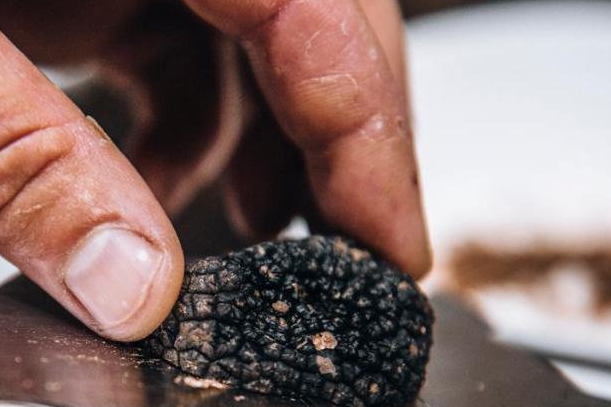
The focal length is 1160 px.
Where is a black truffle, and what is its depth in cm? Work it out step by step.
Position in the image: (302, 323)
Edge pixels: (172, 312), (430, 336)
Apparent size = √((430 − 172)² + (336 − 312)²) = 259 px
Physical size ≈ 4.1 cm
Depth = focal length × physical size ÷ apparent size = 1160 × 4.1 ÷ 259 = 18.4 cm
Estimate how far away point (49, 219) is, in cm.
18.0
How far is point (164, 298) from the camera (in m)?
0.180
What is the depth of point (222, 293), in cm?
18.1
